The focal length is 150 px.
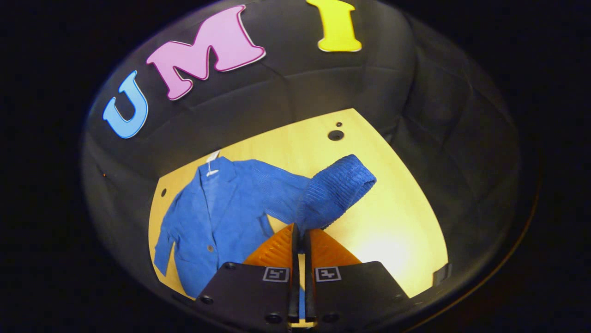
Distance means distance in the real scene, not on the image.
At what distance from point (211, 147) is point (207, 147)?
1.8 centimetres

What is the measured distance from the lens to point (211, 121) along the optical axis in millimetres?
464

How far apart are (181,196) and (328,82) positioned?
77.1cm

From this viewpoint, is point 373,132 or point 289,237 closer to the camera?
point 289,237

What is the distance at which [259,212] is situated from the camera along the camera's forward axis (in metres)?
0.357

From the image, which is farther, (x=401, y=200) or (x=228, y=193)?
(x=228, y=193)

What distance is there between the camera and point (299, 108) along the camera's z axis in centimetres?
51.8

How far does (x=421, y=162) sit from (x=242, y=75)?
84.7 centimetres

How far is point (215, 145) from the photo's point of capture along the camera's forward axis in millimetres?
578

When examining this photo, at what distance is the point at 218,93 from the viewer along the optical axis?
1.230ft

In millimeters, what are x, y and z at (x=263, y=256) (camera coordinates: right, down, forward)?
(-23, 67, 84)

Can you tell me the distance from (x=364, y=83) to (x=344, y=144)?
1.029 feet

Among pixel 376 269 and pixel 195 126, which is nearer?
pixel 376 269

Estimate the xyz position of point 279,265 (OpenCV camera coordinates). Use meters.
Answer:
(-0.011, 0.067, 0.074)

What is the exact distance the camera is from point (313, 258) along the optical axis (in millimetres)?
83

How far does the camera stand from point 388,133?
2.401 feet

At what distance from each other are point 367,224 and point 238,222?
12.31 inches

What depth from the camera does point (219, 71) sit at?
0.307m

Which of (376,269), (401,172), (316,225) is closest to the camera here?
(376,269)

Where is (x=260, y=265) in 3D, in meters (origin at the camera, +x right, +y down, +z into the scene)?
(-0.023, 0.067, 0.073)

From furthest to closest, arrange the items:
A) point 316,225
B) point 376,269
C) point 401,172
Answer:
point 401,172 → point 316,225 → point 376,269

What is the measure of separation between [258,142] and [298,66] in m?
0.351

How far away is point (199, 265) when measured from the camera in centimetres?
26.4
